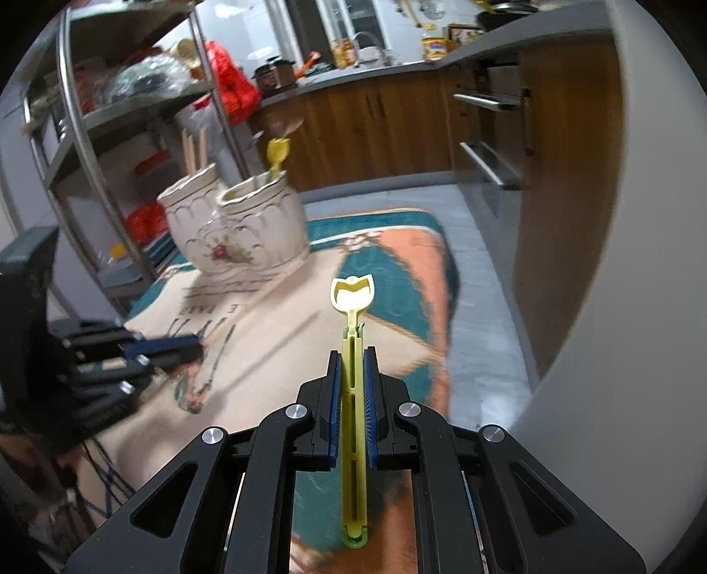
Q: How much distance lies between point [372, 329] and point [282, 266], point to point, in m? Return JSON.
A: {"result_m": 0.14}
Q: Tell me the distance from the viewpoint to point [409, 156]. Answer in m. Return JSON.
A: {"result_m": 1.46}
Q: What is the distance between the camera and point [556, 445], in m? Return JSON.
A: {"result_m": 0.21}
Q: closer one? point [372, 329] / point [371, 149]
Return JSON.
A: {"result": "point [372, 329]"}
Q: Give the depth of point [222, 93] relative to the camera. Answer in m. Return JSON.
A: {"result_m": 1.04}
